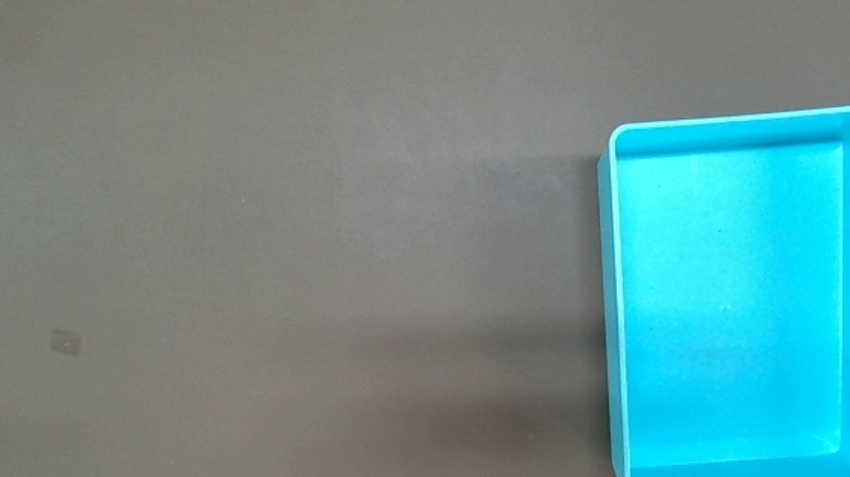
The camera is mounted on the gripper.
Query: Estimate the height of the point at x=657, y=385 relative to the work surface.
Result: 0.0 cm
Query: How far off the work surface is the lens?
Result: 55.1 cm
